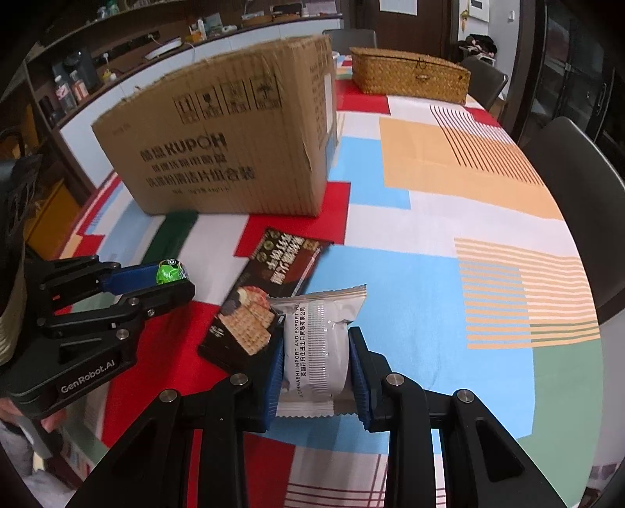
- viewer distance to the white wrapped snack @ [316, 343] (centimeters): 10
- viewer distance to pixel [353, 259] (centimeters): 19
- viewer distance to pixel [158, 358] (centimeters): 16
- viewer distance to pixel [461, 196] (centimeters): 22
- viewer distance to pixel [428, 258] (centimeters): 18
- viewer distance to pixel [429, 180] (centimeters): 23
